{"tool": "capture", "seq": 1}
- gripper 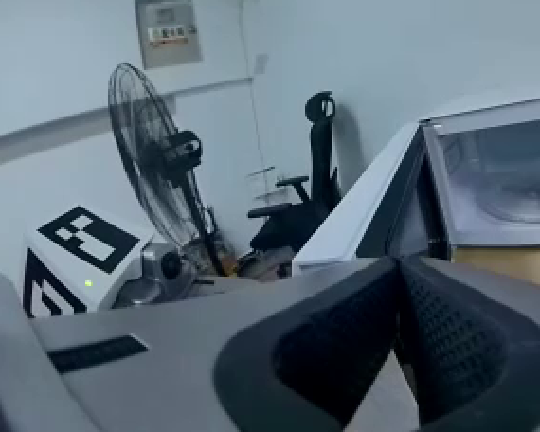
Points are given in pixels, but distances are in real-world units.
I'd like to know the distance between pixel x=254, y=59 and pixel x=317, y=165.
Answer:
about 1.37 metres
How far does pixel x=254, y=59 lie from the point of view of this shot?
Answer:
about 2.39 metres
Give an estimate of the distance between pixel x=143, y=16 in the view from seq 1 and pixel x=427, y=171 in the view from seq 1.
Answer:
about 2.55 metres
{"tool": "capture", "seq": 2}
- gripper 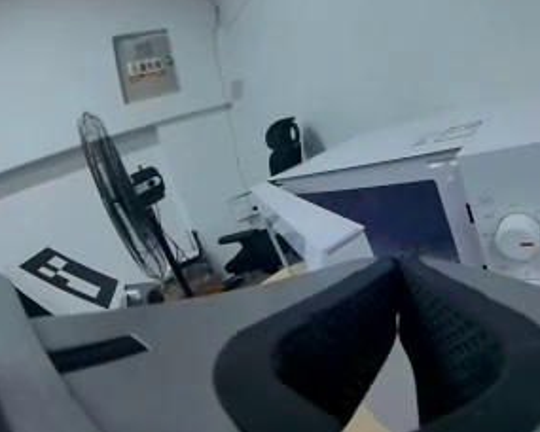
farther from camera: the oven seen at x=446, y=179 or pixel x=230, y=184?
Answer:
pixel x=230, y=184
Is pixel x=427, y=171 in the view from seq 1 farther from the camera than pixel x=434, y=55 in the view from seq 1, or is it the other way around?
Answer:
pixel x=434, y=55 in the view from seq 1
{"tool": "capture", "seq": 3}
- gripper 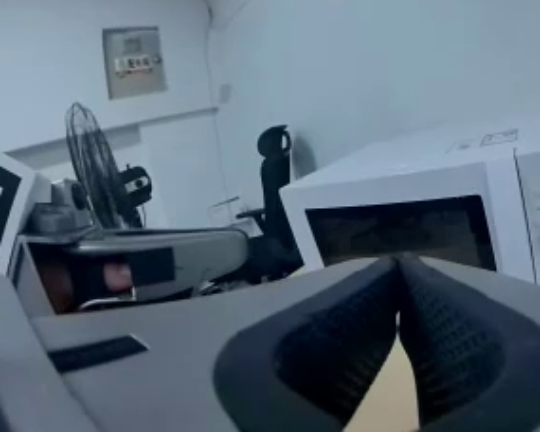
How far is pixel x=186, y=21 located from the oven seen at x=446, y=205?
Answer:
about 2.89 metres
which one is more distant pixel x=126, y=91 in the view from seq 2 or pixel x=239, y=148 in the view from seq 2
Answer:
pixel x=239, y=148 in the view from seq 2
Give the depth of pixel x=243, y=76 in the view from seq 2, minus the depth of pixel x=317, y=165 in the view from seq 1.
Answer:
0.71 metres
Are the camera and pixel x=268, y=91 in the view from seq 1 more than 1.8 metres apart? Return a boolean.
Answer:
true
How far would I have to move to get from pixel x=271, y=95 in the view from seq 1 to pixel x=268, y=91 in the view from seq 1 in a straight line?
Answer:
about 0.06 metres
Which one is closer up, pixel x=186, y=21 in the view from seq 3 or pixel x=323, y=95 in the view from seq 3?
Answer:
pixel x=323, y=95 in the view from seq 3
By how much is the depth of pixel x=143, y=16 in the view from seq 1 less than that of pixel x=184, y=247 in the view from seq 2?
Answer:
0.68 metres
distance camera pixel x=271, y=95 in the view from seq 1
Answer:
about 2.40 metres
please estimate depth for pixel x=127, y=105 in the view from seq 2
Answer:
about 2.38 metres
